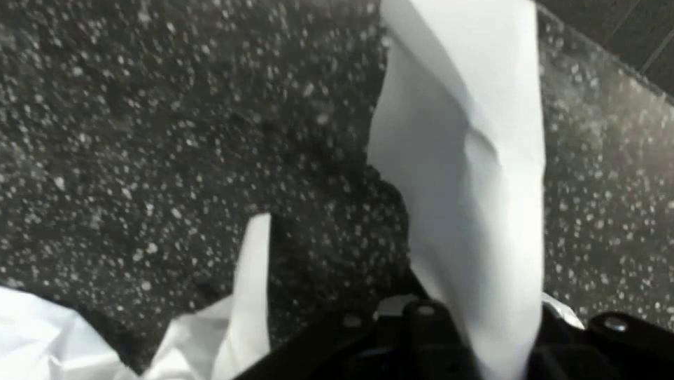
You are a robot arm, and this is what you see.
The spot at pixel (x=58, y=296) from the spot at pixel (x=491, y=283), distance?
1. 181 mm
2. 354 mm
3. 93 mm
1.
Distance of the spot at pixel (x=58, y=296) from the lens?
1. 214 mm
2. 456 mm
1.
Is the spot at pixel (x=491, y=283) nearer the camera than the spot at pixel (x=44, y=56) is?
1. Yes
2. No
1.
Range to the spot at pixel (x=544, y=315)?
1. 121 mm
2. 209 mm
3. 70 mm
1.
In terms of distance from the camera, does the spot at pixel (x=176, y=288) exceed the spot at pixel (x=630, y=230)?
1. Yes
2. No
1.
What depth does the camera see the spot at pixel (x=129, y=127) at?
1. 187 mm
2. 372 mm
1.
